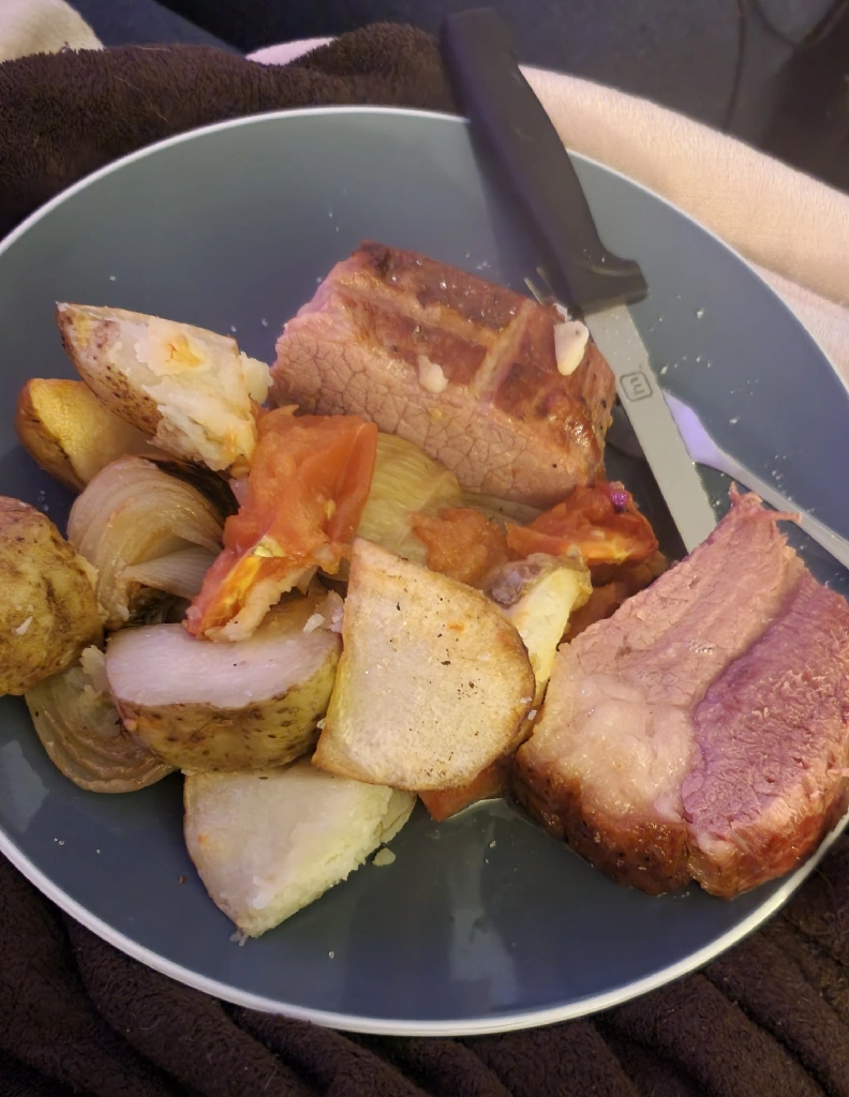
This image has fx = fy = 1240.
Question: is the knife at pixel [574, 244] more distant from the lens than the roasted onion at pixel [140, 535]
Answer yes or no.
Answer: Yes

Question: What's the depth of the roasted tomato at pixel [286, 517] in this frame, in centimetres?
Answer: It's roughly 33.7 cm from the lens.

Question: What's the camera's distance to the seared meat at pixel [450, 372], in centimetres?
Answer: Looks like 36.3 cm.

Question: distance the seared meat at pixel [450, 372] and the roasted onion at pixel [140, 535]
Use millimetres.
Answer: My estimate is 101 mm.

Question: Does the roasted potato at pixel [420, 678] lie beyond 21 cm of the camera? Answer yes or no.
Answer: Yes

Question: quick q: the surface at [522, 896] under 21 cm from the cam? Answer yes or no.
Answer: No

